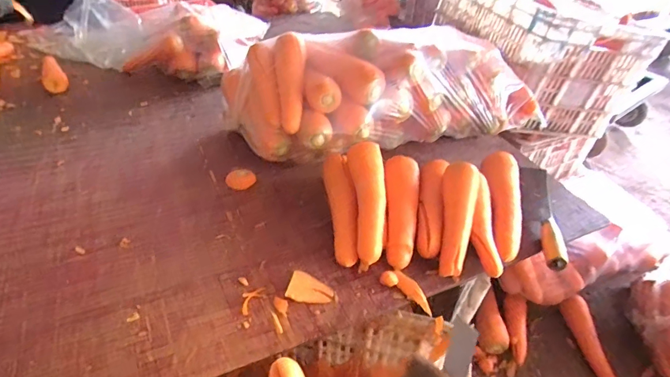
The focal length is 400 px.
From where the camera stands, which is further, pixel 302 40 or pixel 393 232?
pixel 302 40

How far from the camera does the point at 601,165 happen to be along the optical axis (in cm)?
138.0

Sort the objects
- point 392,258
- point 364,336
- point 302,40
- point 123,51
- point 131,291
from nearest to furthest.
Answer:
point 131,291 < point 392,258 < point 364,336 < point 302,40 < point 123,51

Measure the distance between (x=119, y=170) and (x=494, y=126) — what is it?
697 mm

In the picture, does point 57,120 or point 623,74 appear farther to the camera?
point 623,74

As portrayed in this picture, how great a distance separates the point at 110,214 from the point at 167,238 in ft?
0.358

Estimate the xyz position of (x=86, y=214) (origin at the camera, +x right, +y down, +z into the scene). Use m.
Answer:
(-0.382, 0.039, 0.618)

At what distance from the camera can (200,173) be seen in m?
0.718

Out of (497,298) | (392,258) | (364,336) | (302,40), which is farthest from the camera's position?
(497,298)

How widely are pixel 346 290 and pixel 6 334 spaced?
1.341 feet

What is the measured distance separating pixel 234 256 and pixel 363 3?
1.619 m

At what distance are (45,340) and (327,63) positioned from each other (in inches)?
21.59

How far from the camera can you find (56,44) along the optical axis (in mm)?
1057

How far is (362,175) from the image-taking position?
0.625 metres

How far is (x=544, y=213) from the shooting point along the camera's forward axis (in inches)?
27.40

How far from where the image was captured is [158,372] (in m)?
0.448

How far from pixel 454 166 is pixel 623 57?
548mm

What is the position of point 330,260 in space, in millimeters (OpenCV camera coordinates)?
(-6, 106, 592)

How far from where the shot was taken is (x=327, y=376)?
68.7 centimetres

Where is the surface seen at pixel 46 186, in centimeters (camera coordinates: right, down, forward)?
(-46.9, -0.3, 65.5)

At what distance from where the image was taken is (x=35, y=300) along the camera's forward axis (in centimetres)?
50.2

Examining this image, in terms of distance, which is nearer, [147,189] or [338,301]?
[338,301]

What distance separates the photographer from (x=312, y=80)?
0.684m
